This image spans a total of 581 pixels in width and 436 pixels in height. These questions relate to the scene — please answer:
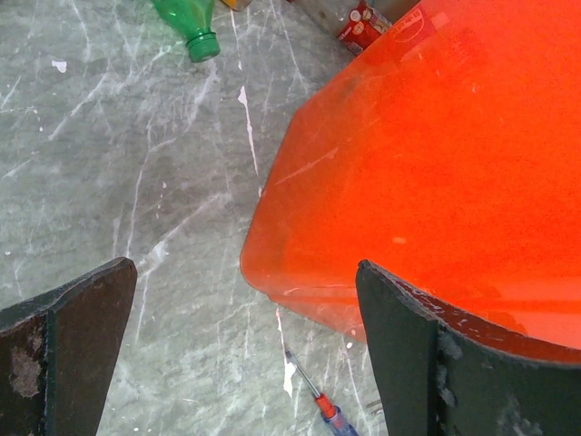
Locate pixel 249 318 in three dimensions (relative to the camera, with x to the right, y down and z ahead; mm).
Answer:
(-41, 98, 381)

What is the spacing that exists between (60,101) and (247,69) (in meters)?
0.198

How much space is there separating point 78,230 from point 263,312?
0.189m

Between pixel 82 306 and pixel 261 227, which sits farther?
pixel 261 227

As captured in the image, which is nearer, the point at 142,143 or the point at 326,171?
the point at 326,171

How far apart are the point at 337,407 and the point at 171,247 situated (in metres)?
0.236

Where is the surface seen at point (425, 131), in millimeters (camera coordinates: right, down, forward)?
(73, -47, 220)

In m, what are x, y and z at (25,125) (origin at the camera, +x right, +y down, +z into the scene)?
(-0.218, -0.076, 0.305)

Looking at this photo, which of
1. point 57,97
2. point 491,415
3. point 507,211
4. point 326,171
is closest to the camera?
point 491,415

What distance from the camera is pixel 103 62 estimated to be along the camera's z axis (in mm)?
348

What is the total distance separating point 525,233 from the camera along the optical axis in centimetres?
16.3

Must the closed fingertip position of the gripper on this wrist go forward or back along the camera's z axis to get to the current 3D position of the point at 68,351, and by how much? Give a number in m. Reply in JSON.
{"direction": "back", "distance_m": 0.054}

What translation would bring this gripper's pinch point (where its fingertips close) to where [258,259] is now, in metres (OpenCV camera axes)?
(-0.012, 0.019, 0.204)

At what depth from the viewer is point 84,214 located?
12.49 inches

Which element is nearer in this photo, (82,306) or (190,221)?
(82,306)

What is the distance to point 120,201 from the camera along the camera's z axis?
1.099 feet

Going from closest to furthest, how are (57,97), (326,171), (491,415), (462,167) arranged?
(491,415), (462,167), (326,171), (57,97)

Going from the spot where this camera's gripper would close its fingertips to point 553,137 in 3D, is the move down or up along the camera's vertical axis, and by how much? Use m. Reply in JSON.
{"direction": "up", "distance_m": 0.050}

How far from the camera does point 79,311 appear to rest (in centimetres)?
9.9

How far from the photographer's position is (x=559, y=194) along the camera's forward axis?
0.509ft

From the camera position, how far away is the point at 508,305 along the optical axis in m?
0.172

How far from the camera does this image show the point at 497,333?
0.083m

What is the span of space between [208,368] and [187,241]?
0.387 ft

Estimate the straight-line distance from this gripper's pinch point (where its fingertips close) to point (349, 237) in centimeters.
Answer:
11.2

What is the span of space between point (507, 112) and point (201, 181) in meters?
0.271

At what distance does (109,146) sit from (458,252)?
295 mm

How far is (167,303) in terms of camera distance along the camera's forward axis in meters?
0.342
